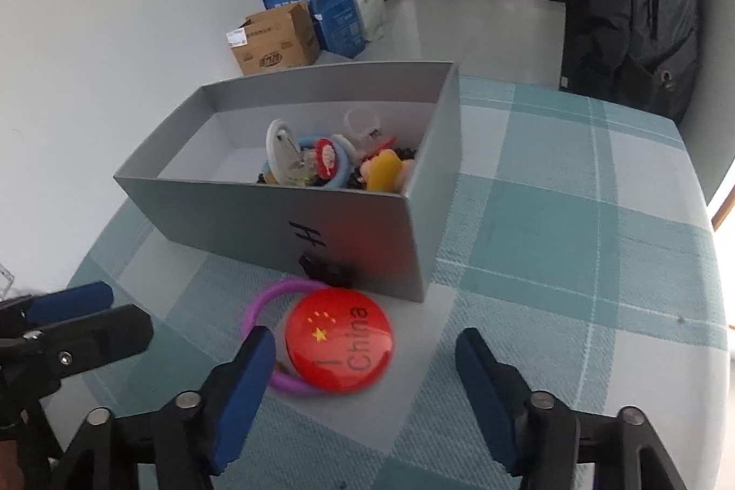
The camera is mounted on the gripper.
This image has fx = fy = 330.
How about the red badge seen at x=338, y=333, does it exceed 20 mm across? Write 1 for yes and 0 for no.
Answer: 1
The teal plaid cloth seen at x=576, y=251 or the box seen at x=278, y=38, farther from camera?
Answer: the box
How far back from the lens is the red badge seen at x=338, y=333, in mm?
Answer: approx. 122 mm
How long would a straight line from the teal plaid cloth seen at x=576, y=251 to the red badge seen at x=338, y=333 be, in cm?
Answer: approx. 11.3 cm
